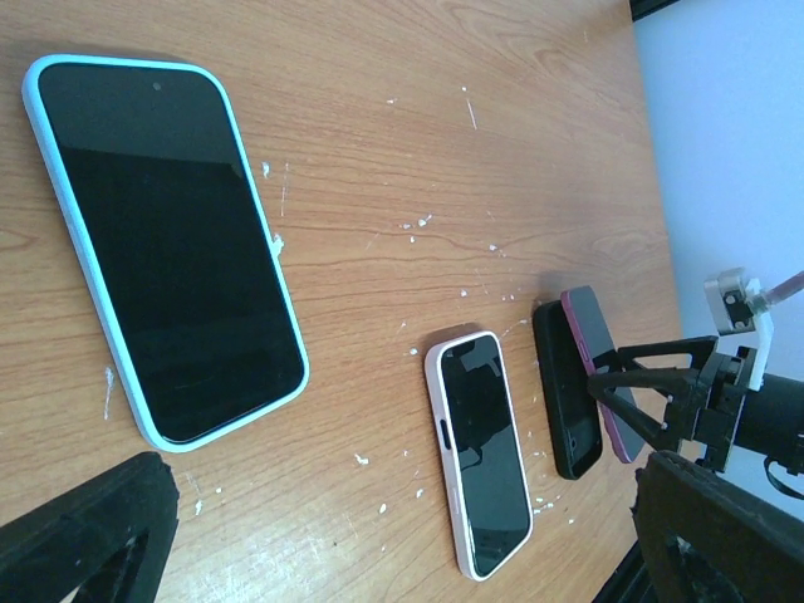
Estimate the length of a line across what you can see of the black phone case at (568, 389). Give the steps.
Real size ≈ 15.4 cm
Opposite edges: (554, 302), (582, 474)
Apparent size = √((582 − 554)² + (474 − 302)²) = 174 px
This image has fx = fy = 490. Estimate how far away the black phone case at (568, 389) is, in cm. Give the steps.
Distance from the camera = focal length × real size ÷ apparent size = 490 × 15.4 ÷ 174 = 43.4 cm
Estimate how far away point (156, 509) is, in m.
0.089
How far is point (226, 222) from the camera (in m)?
0.212
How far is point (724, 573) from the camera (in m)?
0.069
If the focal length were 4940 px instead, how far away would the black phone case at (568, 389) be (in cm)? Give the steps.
Distance from the camera = focal length × real size ÷ apparent size = 4940 × 15.4 ÷ 174 = 437.2 cm
